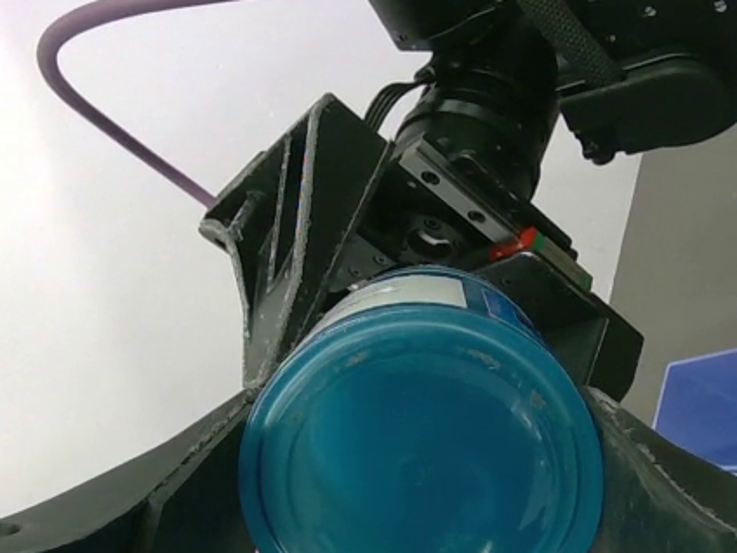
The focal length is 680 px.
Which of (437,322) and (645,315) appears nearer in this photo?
(437,322)

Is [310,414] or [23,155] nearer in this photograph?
[310,414]

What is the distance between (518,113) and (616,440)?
17.5 cm

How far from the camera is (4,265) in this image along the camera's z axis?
1.797ft

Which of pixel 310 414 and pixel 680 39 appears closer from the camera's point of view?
pixel 310 414

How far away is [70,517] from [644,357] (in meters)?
0.571

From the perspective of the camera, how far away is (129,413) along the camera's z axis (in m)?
0.539

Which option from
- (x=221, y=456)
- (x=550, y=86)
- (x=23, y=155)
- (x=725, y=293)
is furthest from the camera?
(x=23, y=155)

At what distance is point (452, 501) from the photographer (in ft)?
0.383

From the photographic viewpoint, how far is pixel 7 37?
0.603 m

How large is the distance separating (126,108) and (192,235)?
127 mm

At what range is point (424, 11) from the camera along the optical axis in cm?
24.6

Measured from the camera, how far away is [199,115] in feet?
2.062

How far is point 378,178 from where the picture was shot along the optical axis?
0.191m

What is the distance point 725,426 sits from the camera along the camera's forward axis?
42.6 centimetres

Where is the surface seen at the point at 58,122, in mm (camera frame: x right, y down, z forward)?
(-259, -128, 593)

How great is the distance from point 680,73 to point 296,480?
188mm

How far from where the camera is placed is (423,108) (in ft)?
0.857

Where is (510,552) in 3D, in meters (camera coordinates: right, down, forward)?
(0.025, 0.049, 0.117)

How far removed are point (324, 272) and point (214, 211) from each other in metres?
0.090

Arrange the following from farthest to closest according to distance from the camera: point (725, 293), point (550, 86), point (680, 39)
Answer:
point (725, 293), point (550, 86), point (680, 39)

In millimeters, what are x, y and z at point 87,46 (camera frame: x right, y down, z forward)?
(-244, -200, 620)

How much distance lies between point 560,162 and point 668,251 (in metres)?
0.162
